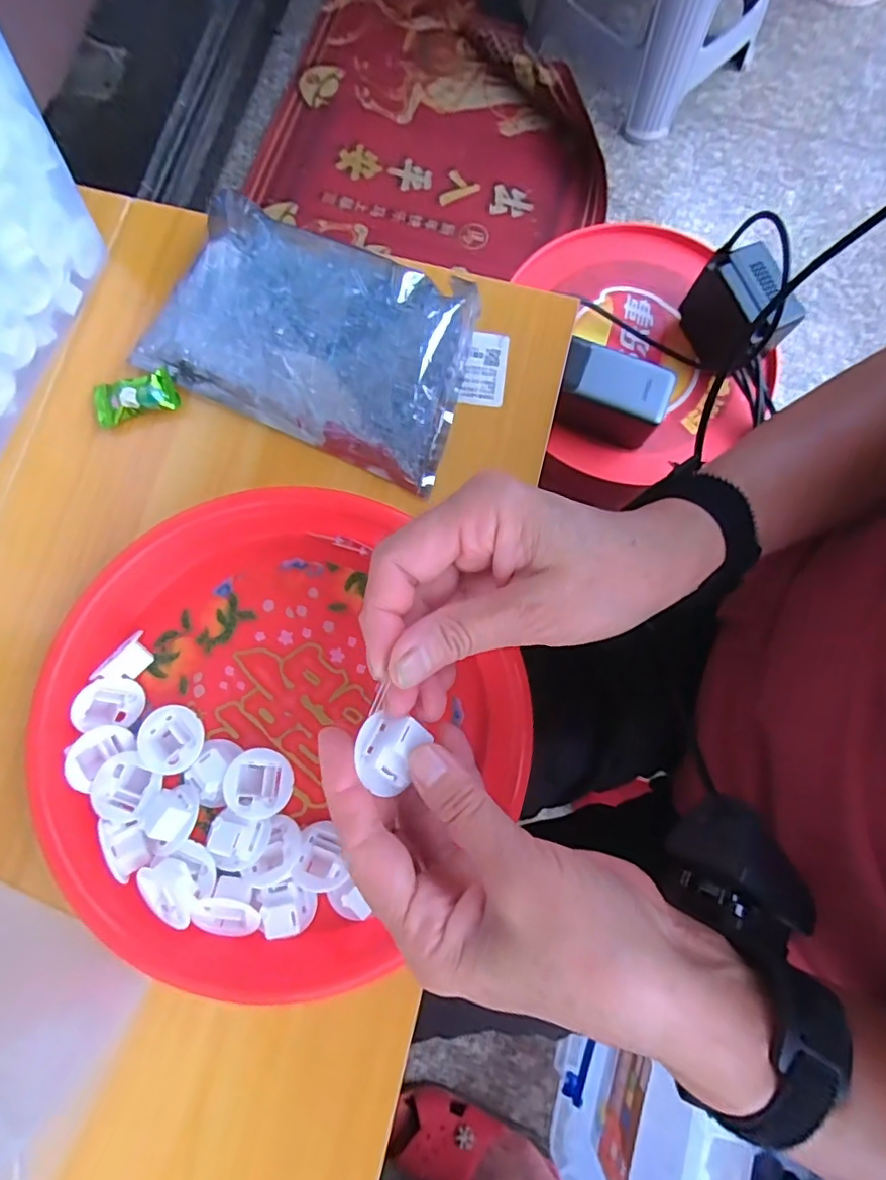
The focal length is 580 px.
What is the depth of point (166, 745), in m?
0.290
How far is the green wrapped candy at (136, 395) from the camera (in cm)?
33.5
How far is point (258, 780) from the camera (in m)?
0.283
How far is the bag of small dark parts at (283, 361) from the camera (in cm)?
33.3
